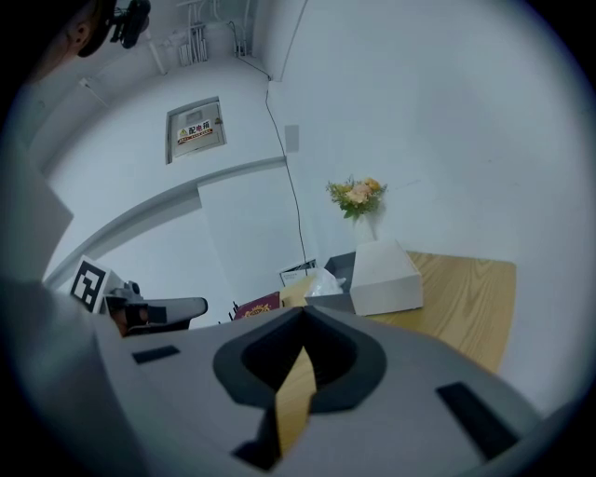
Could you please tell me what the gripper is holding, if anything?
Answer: Nothing.
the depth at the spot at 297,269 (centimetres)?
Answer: 101.9 cm
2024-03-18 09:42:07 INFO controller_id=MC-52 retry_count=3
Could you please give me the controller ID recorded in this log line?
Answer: MC-52
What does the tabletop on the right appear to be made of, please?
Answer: Wood, or a wood-look material.
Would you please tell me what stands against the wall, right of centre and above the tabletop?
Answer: It is a white vase of yellow and peach flowers with green leaves.
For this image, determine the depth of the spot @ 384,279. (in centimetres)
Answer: 23.9 cm
